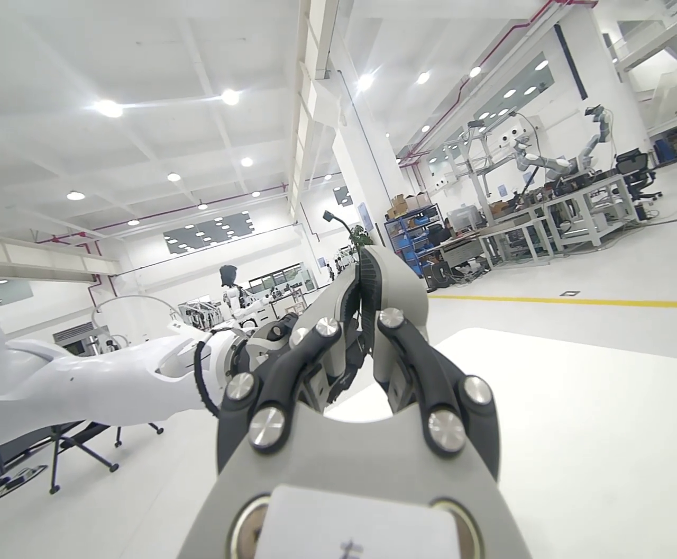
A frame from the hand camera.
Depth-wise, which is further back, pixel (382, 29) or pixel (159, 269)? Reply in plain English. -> Pixel (159, 269) lies farther out.
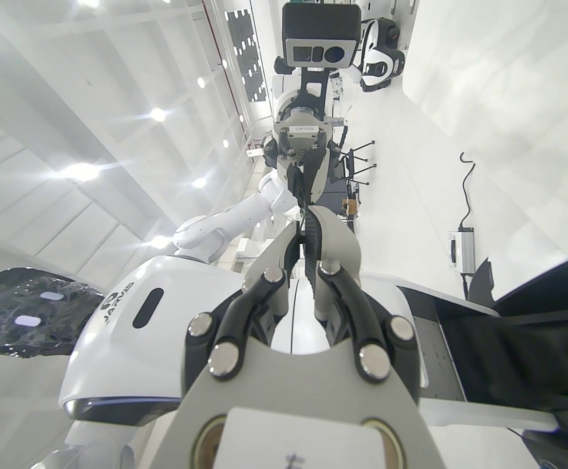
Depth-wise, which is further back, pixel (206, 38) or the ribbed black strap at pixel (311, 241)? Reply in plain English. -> Pixel (206, 38) lies farther out.
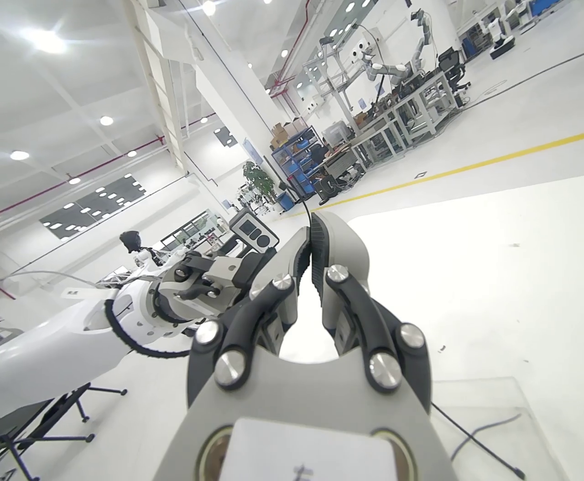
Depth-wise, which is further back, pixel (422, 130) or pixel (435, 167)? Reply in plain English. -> Pixel (422, 130) lies farther out.
